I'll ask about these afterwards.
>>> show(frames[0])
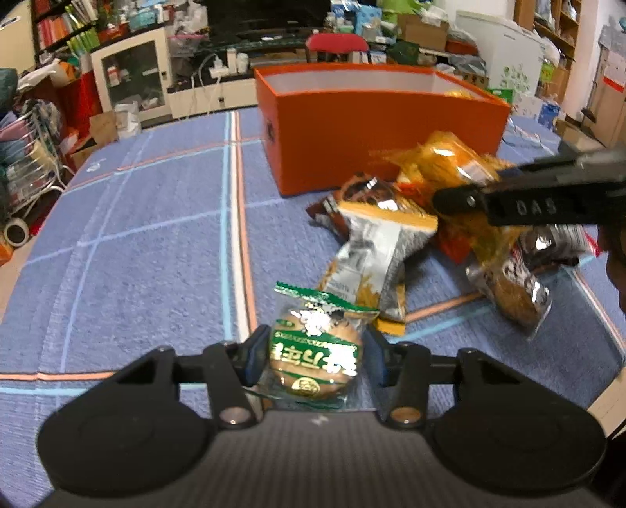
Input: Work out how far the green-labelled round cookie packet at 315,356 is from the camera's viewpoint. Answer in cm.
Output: Its depth is about 13.0 cm.
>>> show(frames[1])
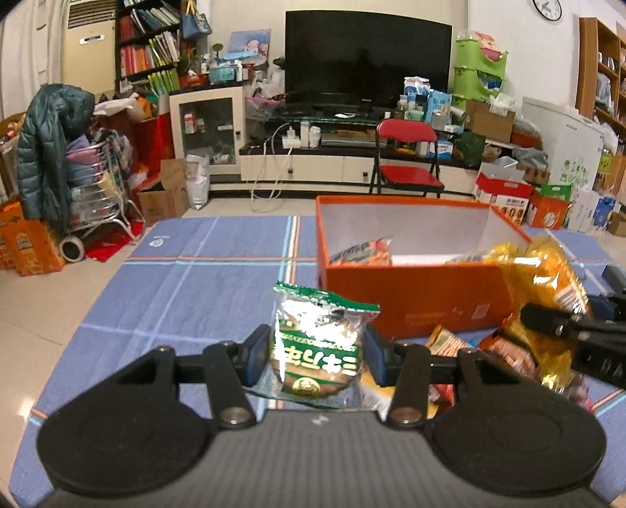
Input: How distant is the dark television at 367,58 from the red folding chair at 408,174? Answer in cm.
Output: That's roughly 82.8 cm.
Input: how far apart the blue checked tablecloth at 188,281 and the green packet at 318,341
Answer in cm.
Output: Looks like 33.7 cm.
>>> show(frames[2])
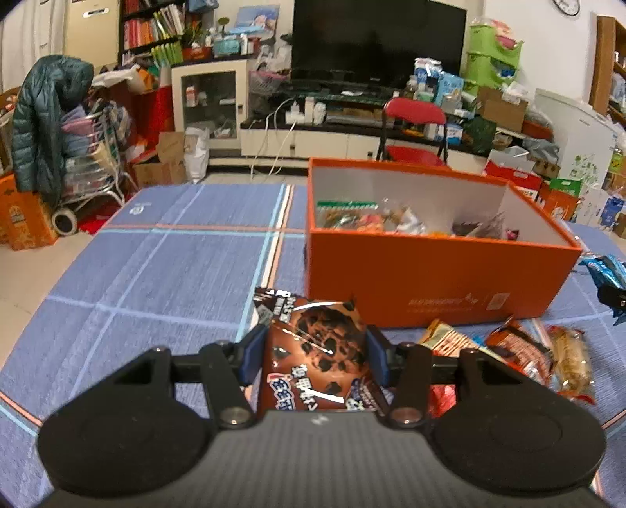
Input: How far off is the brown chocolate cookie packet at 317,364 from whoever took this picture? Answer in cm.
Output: Depth: 12.5 cm.
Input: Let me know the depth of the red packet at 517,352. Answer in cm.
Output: Somewhere near 21.2 cm.
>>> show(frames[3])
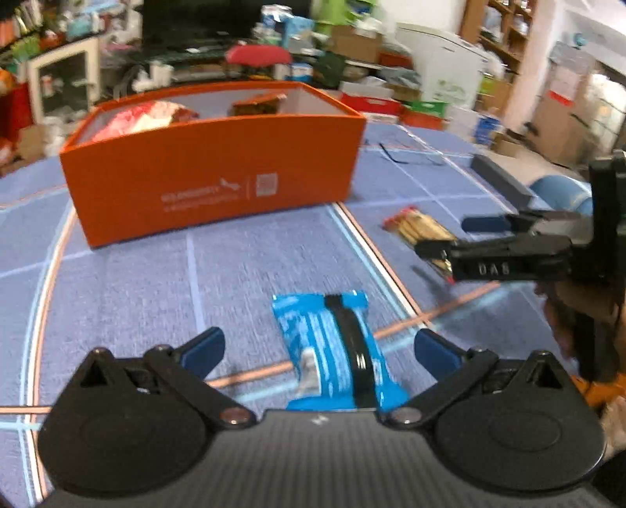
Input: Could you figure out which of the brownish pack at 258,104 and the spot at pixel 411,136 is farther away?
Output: the spot at pixel 411,136
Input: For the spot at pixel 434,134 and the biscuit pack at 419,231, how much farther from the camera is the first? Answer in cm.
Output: About 36.7 cm further away.
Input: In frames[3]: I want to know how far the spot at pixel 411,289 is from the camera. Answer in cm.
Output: About 25.3 cm from the camera.
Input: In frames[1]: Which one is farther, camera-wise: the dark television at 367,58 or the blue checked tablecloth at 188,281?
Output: The dark television, by depth.
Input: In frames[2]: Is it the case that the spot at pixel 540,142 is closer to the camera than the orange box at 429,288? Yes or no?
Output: no
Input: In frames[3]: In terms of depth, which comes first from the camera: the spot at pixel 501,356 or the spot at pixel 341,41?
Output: the spot at pixel 501,356
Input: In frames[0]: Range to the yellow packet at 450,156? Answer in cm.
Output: About 17.9 cm from the camera.
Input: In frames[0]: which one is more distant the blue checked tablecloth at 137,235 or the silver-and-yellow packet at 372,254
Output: The more distant is the blue checked tablecloth.
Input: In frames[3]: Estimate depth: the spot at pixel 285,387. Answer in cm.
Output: 17.1 cm.
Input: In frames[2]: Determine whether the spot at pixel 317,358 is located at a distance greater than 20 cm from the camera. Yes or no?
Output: no
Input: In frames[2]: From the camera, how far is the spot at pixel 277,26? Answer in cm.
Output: I'd estimate 151.8 cm.
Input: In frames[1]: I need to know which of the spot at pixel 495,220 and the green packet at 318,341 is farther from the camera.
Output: The farther one is the spot at pixel 495,220.
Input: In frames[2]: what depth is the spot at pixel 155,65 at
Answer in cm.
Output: Roughly 128.4 cm from the viewpoint.
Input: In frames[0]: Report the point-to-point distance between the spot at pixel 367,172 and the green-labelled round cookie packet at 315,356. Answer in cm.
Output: 21.1 cm or so.
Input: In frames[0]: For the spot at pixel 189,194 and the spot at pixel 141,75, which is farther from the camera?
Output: The spot at pixel 141,75 sits farther back.
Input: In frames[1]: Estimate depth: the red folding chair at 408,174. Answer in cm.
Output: I'd say 128.3 cm.
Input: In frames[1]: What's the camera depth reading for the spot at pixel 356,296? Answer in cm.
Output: Close to 27.5 cm.
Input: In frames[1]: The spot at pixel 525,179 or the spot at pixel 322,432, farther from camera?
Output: That would be the spot at pixel 525,179.
